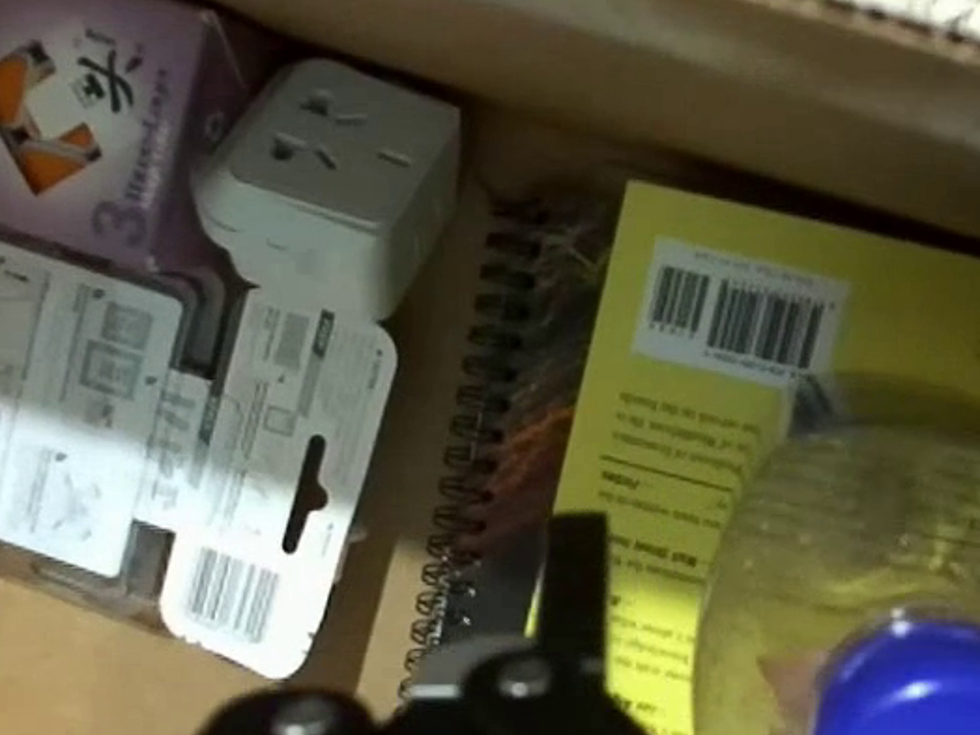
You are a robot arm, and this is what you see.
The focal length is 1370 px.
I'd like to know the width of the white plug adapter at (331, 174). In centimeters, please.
Maybe 5.6 cm.

